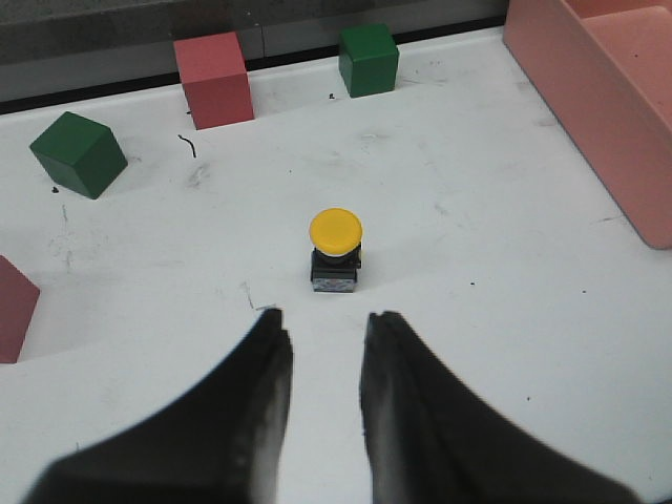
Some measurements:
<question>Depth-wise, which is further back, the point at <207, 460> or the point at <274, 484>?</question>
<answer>the point at <274, 484></answer>
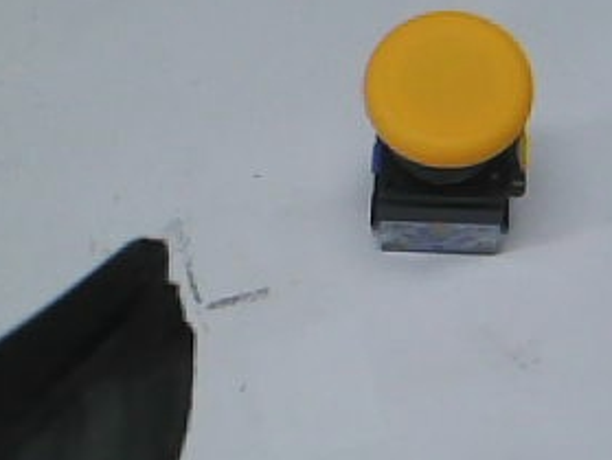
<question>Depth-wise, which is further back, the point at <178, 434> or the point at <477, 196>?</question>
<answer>the point at <477, 196></answer>
